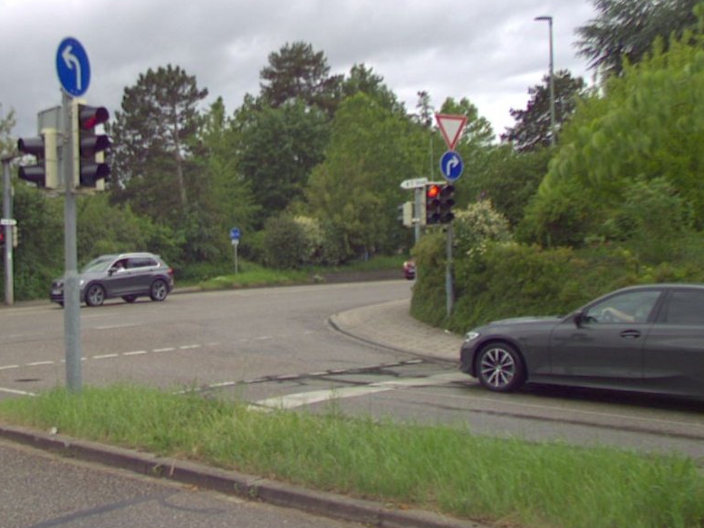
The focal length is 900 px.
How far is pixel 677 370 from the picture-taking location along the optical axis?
10.9 m

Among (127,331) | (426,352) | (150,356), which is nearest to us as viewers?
(150,356)

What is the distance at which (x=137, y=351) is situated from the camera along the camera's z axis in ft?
55.9

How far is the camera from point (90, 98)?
8.90 m

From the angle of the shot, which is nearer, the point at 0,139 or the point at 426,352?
the point at 426,352

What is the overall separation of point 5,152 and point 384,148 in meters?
25.1

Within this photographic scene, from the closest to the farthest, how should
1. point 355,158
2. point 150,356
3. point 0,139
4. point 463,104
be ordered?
point 150,356 < point 0,139 < point 355,158 < point 463,104

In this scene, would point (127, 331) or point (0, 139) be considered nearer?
point (127, 331)

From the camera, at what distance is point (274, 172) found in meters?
77.5

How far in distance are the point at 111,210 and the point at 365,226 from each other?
17515 millimetres

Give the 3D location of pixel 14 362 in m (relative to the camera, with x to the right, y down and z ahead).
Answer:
(-5.93, 1.70, 15.21)

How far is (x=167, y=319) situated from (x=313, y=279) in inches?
1033

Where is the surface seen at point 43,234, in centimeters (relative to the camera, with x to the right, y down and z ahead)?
(-1336, -129, 3771)

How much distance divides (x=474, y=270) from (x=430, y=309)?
2214 mm

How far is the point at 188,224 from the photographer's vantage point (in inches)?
2192

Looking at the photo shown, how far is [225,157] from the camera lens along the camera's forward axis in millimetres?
78041

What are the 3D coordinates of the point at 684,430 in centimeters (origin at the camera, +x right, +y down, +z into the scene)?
(318, 159, 977)

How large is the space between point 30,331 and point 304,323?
6951 mm

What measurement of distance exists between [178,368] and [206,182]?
56.8m

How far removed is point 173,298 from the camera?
3061 centimetres

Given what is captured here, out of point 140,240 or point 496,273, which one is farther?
point 140,240

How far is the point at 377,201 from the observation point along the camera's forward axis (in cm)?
5610

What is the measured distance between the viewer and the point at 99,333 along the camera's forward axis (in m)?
20.9
